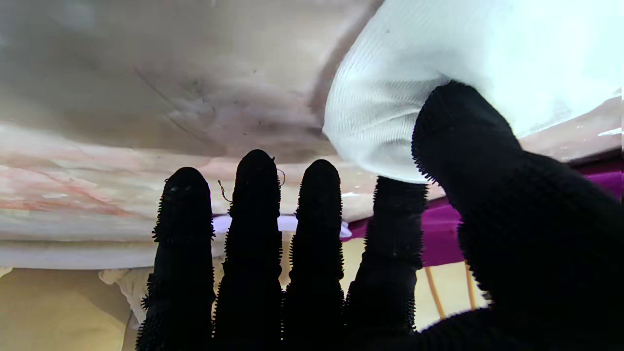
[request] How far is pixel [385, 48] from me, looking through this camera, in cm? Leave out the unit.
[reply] 6.3
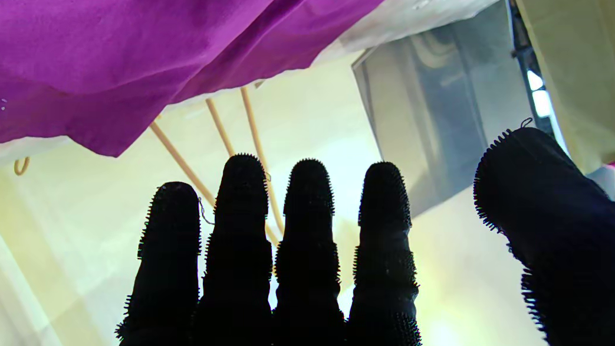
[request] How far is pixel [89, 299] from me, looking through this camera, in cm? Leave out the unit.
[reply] 41.6
